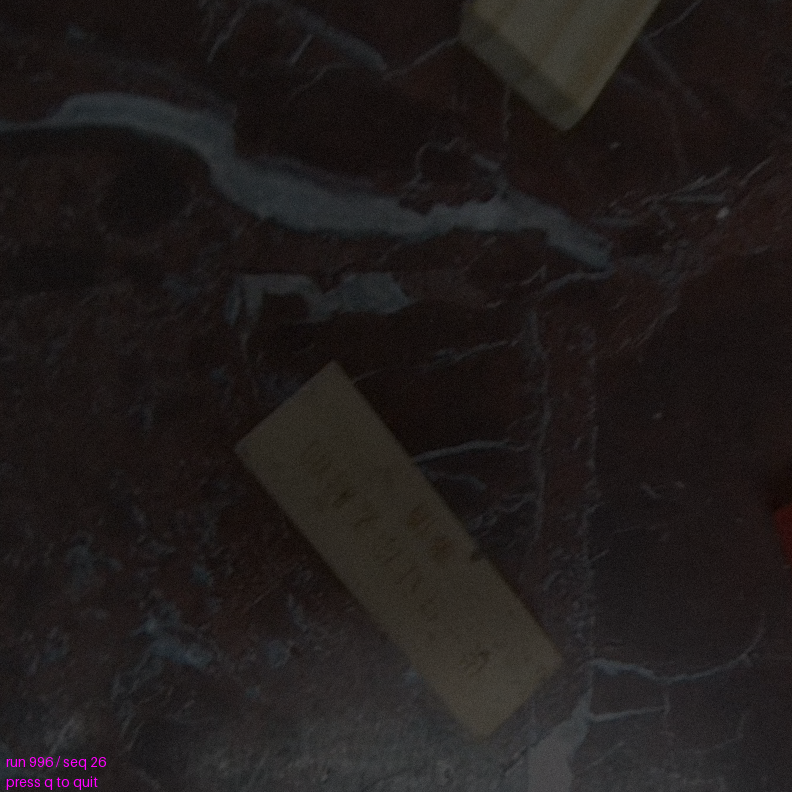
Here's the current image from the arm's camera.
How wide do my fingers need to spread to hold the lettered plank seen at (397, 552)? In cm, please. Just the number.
2.5

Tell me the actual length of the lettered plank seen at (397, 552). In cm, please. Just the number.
7.5

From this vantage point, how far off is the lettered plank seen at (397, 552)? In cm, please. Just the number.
15.8

